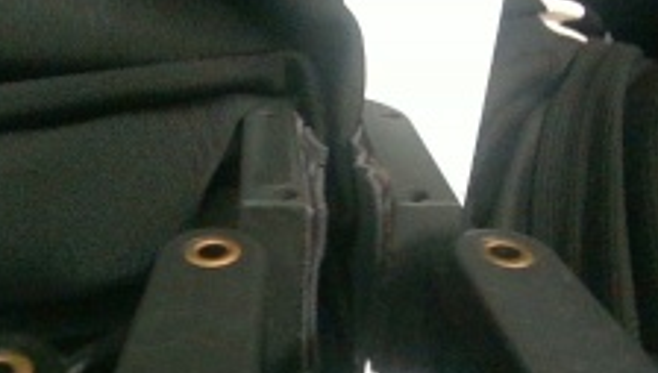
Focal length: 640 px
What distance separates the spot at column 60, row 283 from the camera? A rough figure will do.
approx. 11cm
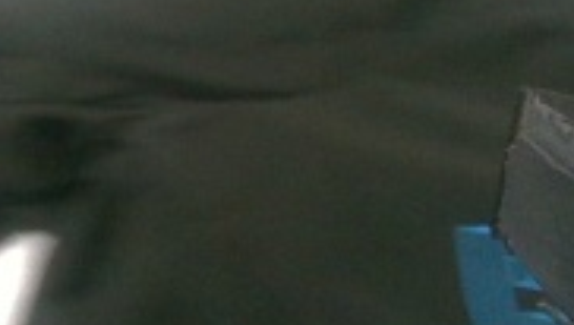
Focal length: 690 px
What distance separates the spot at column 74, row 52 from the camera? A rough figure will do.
approx. 29cm
